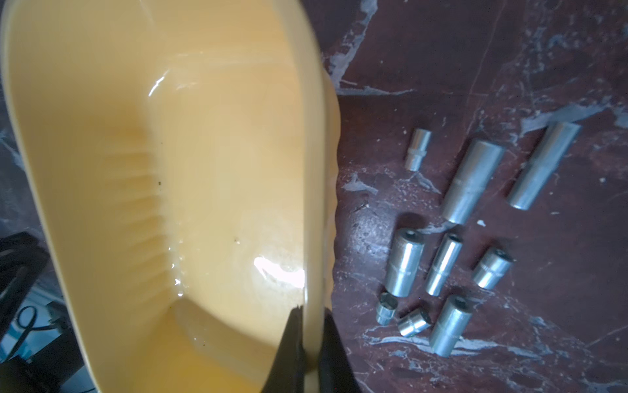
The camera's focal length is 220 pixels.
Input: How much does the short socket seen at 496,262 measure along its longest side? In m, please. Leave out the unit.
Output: 0.027
